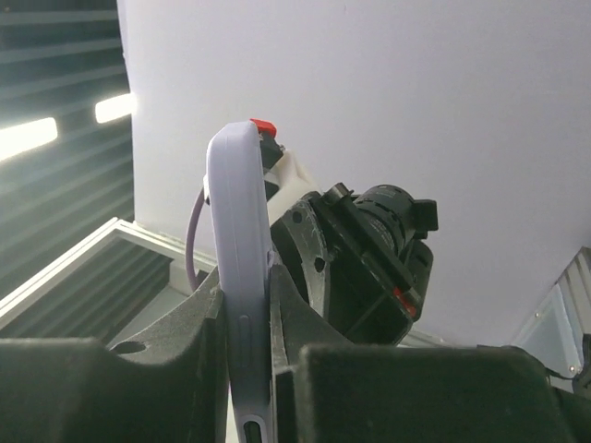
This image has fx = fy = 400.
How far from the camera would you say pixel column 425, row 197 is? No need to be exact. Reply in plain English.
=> The depth is 0.69 meters.
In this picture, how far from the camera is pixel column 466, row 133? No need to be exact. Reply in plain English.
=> 0.62 meters, roughly.
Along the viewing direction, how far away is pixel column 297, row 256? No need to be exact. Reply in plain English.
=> Around 0.26 meters.
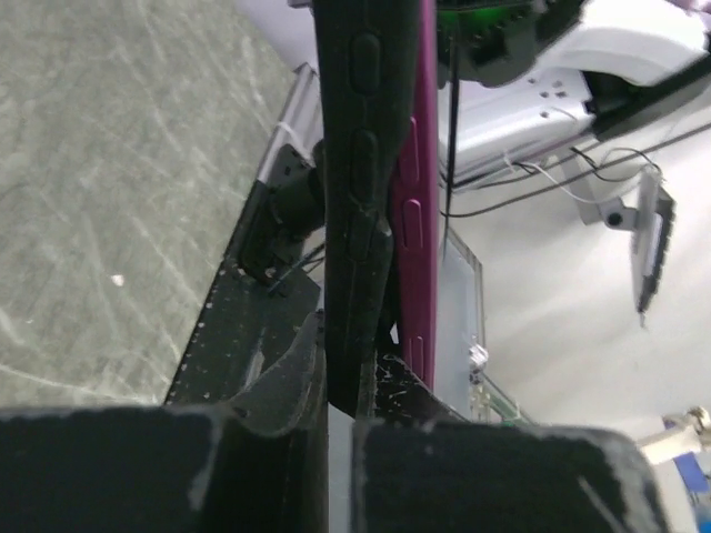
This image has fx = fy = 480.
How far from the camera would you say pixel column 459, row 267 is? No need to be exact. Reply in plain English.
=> The depth is 0.95 meters.
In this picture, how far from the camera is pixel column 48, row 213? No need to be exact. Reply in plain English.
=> 0.35 meters, roughly.
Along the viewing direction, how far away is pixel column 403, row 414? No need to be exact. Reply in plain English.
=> Around 0.08 meters.
